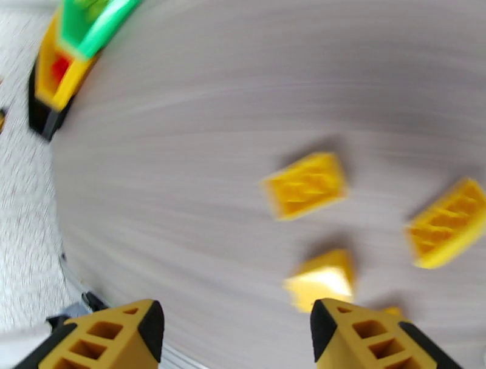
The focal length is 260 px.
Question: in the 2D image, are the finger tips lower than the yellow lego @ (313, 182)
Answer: yes

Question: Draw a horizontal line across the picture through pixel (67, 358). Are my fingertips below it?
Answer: no

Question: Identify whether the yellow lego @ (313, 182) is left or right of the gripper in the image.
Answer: right

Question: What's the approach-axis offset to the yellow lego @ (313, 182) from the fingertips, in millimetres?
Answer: 92 millimetres

